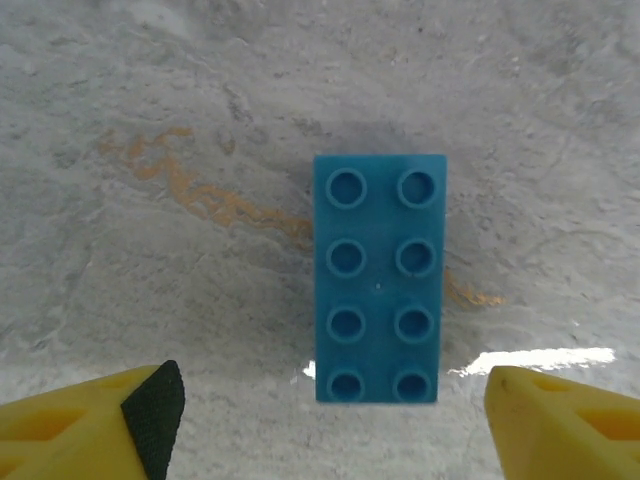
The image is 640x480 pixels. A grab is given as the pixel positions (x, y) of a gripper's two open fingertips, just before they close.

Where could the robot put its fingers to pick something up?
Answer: [[279, 272], [470, 272]]

